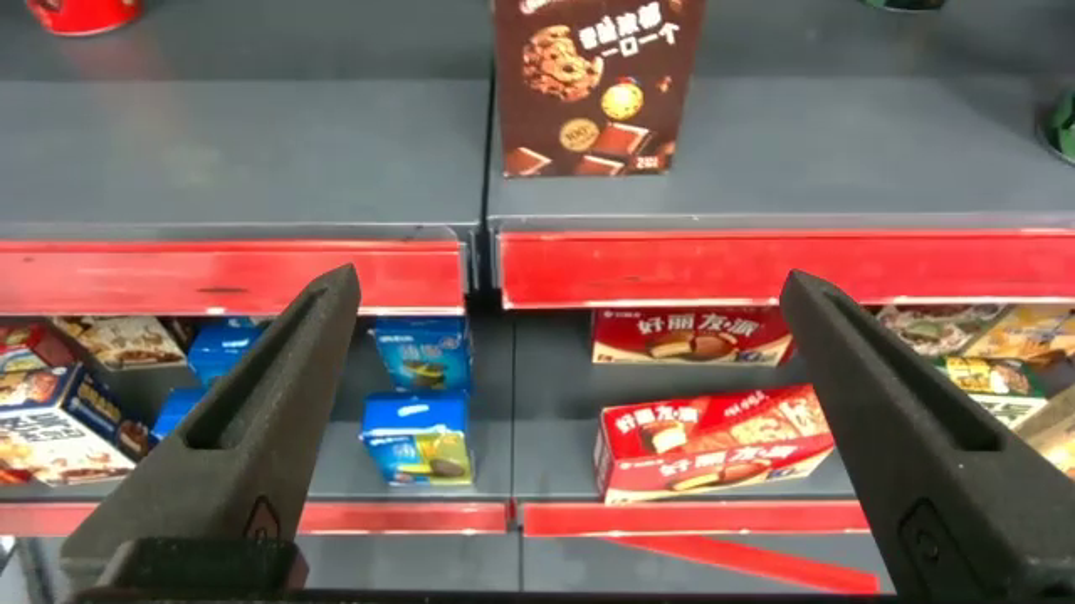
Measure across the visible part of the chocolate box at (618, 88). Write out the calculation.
Physical span ≈ 10.3 cm
Edges: (498, 88), (686, 88)
Span in pixels = 686 - 498 = 188 px
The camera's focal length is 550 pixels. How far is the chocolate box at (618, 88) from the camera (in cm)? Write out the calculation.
Depth = focal length * physical span / span in pixels = 550 * 10.3 / 188 = 30.1 cm
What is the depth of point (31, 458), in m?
0.561
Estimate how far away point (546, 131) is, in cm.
31.5
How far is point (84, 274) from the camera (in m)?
0.296
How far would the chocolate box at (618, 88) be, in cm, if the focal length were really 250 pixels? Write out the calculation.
Depth = focal length * physical span / span in pixels = 250 * 10.3 / 188 = 13.7 cm
